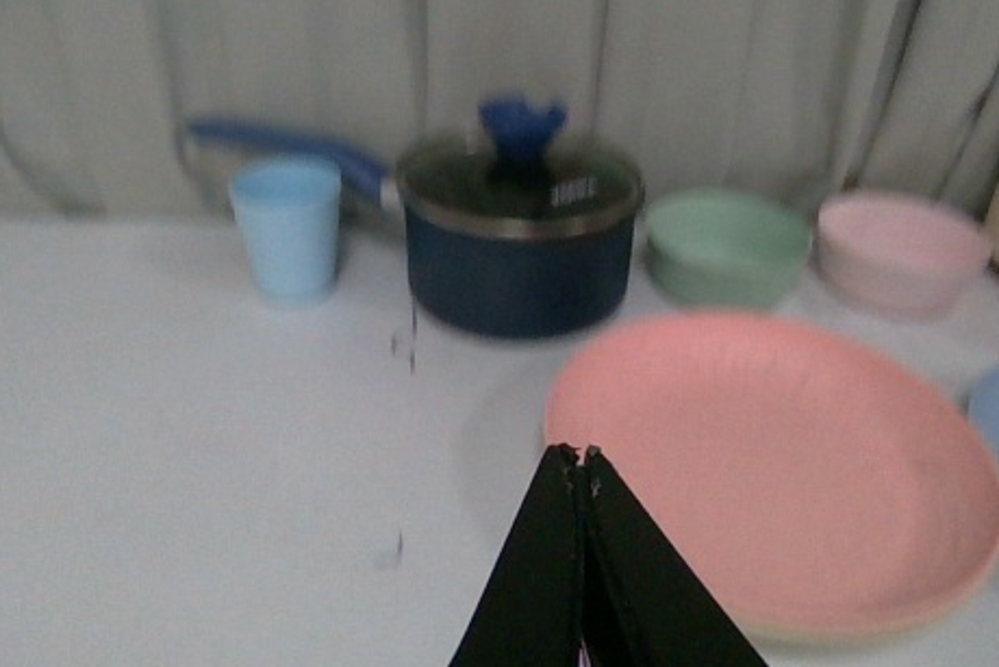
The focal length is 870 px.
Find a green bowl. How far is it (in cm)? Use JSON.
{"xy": [726, 246], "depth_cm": 67.9}
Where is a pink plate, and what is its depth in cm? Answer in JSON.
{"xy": [822, 485], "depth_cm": 45.5}
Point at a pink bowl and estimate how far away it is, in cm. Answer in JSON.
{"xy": [891, 268], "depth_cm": 60.1}
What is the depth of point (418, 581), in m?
0.411
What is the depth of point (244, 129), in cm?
63.5
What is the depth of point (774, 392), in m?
0.519
